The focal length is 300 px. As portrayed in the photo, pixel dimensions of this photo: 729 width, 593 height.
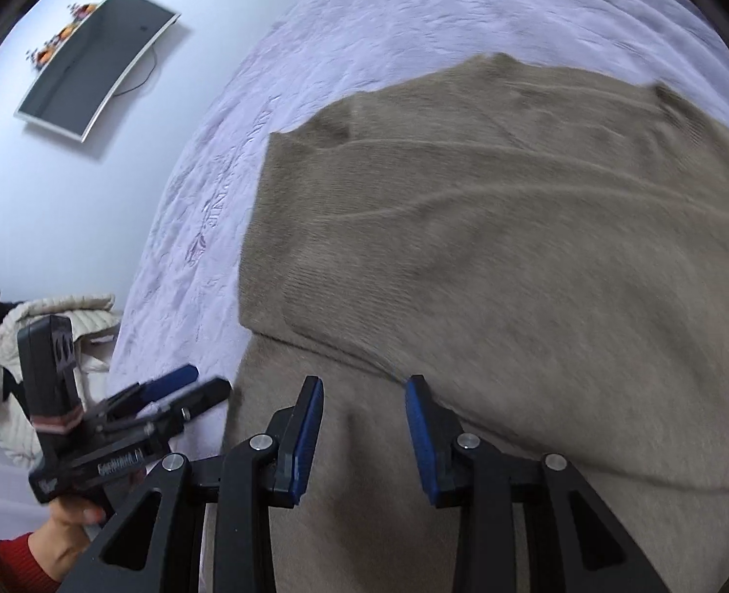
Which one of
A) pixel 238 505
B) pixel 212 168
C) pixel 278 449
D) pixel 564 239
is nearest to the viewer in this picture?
pixel 238 505

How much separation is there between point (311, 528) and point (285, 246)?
0.18 meters

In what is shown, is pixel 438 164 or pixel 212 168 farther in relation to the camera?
pixel 212 168

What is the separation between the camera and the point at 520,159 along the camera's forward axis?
135 millimetres

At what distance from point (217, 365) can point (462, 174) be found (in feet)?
0.77

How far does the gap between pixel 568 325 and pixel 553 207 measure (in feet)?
0.19

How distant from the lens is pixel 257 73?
42.2 cm

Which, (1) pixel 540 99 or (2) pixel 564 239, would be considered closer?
(2) pixel 564 239

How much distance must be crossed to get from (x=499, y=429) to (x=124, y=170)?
53.59 inches

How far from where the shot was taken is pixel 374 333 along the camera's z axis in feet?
0.49

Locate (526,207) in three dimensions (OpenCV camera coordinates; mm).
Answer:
(78, -44, 126)

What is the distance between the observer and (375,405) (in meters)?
0.14

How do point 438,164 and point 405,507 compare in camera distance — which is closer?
point 405,507

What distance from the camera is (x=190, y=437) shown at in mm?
234

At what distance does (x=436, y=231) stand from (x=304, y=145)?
142mm

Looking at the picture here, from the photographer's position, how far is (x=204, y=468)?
6.7cm

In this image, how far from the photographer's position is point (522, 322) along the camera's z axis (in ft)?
0.38

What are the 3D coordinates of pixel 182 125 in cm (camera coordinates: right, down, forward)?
(-78.1, -74.7, 97.5)

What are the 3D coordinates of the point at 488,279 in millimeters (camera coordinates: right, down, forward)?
(56, -8, 129)

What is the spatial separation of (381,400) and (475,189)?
0.381ft

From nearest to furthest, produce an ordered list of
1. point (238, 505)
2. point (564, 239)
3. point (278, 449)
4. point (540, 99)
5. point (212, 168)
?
point (238, 505) < point (278, 449) < point (564, 239) < point (540, 99) < point (212, 168)

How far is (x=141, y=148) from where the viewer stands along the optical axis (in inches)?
34.02

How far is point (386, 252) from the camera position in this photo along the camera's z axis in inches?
6.09
